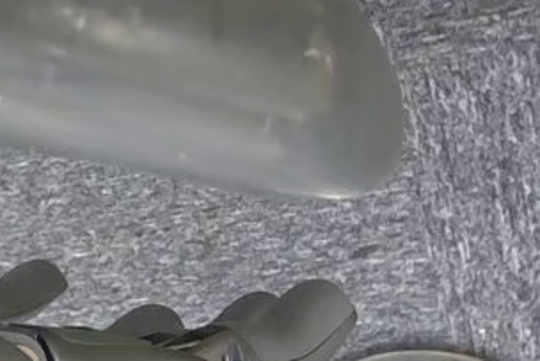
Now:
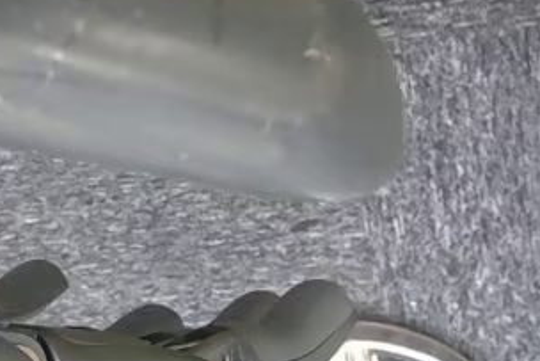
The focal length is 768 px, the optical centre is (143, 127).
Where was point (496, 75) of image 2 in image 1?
out of view
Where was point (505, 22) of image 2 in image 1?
out of view
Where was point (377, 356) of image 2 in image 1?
out of view
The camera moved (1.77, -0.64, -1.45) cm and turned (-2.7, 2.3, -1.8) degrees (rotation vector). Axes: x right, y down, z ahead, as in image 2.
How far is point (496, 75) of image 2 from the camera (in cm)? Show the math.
Match in image 1: out of view, so can't triangulate
Depth by eye: about 62.6 cm
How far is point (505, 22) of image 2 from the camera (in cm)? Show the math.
Match in image 1: out of view, so can't triangulate
Depth by eye: about 61.0 cm
